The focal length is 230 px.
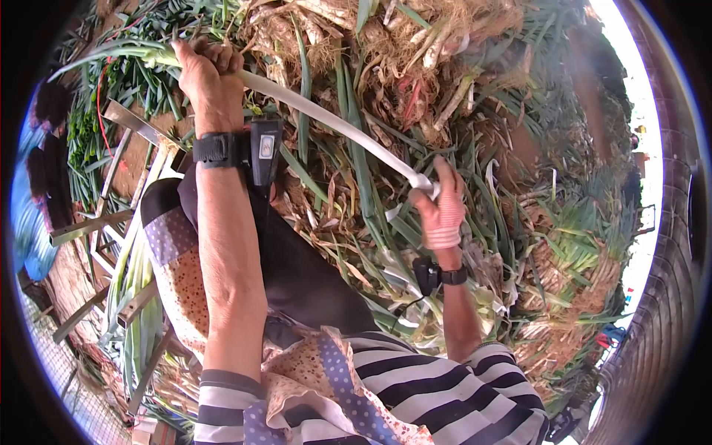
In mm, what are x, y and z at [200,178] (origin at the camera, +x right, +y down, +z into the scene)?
(-159, -40, 186)

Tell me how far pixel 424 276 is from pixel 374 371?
0.20m

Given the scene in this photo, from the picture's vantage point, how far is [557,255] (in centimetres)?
71.7

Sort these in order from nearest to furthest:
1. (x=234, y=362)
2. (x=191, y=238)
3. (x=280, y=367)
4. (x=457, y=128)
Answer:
(x=234, y=362) < (x=280, y=367) < (x=191, y=238) < (x=457, y=128)

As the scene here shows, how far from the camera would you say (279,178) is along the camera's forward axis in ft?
2.07

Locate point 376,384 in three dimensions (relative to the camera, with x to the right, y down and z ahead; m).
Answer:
(0.017, 0.161, 0.176)

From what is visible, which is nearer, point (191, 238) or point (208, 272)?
point (208, 272)

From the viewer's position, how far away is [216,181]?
19.1cm

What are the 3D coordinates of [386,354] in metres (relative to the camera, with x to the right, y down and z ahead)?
(0.034, 0.170, 0.245)

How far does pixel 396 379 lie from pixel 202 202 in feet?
0.86

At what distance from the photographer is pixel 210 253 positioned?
0.659ft

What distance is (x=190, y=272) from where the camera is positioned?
246 millimetres

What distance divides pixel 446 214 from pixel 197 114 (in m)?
0.35

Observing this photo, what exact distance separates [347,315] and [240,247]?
0.693 feet

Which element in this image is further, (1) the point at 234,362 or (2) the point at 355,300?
(2) the point at 355,300

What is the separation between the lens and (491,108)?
81.5cm

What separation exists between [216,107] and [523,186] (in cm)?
124.8

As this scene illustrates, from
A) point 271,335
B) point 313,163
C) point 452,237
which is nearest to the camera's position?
point 271,335

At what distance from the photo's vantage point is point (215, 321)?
0.629 ft

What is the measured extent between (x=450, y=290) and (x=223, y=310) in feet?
1.12

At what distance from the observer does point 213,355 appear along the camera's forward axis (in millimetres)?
156

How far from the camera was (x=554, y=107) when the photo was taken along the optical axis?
29.97 inches

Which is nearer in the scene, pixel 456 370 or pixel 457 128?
pixel 456 370
